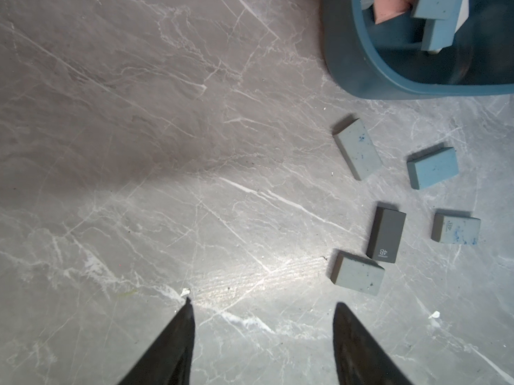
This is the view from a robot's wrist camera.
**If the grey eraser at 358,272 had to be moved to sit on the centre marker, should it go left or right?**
Left.

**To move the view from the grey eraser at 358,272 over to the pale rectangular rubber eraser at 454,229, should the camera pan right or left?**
Right.

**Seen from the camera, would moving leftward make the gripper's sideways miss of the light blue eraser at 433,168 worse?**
Yes.

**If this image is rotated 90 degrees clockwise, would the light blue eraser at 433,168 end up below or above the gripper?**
Below.

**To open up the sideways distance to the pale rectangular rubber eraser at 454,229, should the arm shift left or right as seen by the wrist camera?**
Left.

